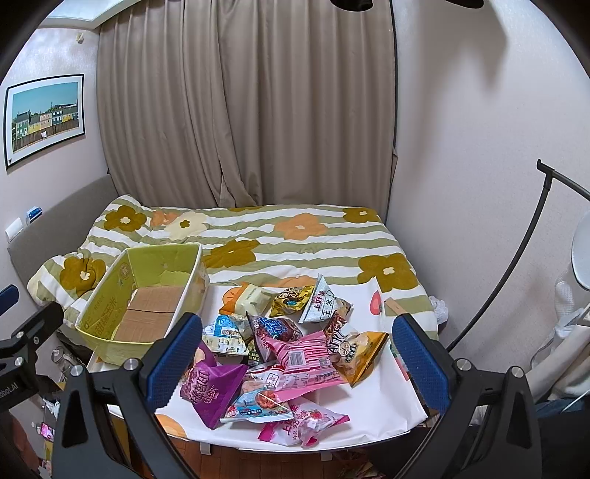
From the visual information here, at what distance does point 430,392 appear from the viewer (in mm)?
71

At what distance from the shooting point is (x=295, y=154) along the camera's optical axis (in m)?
1.32

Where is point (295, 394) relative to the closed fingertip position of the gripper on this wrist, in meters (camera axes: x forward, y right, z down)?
(0.144, -0.001, 0.165)

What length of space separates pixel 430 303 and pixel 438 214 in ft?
1.41

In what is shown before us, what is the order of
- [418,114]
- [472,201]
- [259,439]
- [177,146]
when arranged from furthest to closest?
[177,146] → [418,114] → [472,201] → [259,439]

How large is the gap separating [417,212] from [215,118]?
1268 millimetres

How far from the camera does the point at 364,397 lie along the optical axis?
0.32m

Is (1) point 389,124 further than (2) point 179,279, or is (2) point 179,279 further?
(1) point 389,124

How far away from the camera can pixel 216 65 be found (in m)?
0.95

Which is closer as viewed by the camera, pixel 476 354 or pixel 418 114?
pixel 476 354

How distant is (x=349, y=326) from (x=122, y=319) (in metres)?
0.53

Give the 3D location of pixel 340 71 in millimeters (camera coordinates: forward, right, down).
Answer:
(1033, 277, -1092)

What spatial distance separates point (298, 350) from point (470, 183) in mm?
813

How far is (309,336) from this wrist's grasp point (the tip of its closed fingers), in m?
0.25

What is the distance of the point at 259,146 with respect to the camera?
1.31 meters

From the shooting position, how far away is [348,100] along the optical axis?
1155mm

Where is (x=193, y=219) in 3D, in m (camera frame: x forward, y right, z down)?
(1.216, -0.592, -0.188)

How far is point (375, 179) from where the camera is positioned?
4.499 ft

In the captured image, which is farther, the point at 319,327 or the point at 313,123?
the point at 313,123

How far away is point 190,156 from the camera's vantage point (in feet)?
4.30

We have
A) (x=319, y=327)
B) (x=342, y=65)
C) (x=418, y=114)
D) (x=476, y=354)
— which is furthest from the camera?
(x=342, y=65)

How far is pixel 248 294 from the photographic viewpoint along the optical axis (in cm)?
47.0

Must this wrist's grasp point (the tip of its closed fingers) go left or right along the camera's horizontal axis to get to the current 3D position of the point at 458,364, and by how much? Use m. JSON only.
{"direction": "right", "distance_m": 0.066}

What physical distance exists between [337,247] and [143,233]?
1068 millimetres

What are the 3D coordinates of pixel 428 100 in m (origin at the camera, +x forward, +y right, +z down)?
(0.764, 0.639, -0.724)

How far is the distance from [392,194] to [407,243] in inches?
14.44

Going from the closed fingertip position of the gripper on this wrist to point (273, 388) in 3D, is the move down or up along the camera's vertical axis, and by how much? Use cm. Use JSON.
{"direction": "down", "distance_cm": 16.0}
